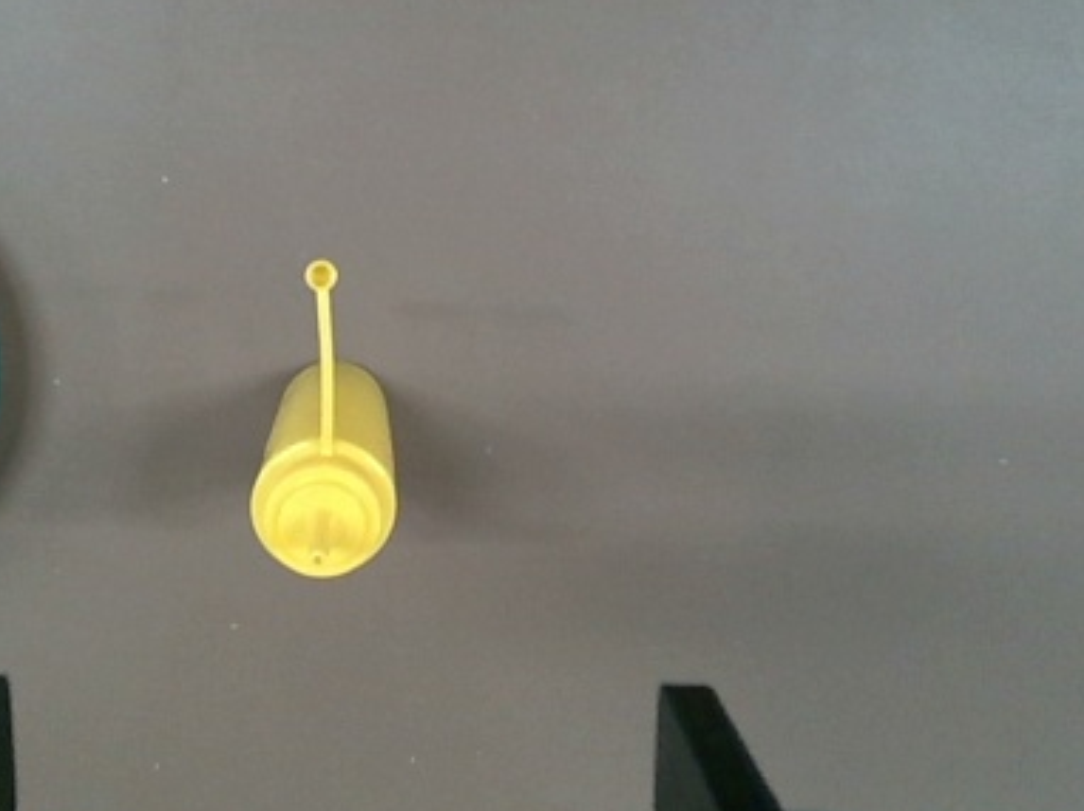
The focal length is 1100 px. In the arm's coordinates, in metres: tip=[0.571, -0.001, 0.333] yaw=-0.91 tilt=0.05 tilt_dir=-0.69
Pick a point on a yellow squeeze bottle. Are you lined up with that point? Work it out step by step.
Yellow squeeze bottle: pixel (324, 500)
Spot straight below the gripper: (351, 392)
Error right in the picture ≈ -0.008 m
Error up in the picture ≈ -0.022 m
Picture right, in the arm's axes = (cos(yaw), sin(yaw)) = (cos(-0.91), sin(-0.91)) = (0.614, -0.790)
Picture up, in the arm's axes = (-sin(yaw), cos(yaw)) = (0.790, 0.614)
Move = error right × picture right + error up × picture up = -0.008 × (0.614, -0.790) + (-0.022) × (0.790, 0.614) = (-0.022, -0.007) m
Goal = tip + move = (0.571, -0.001) + (-0.022, -0.007) = (0.549, -0.008) m
Length of the move = √((-0.022)² + (-0.007)²) = 0.023 m
Lined up (within 0.02 m)? 0.023 ≥ 0.02, so no
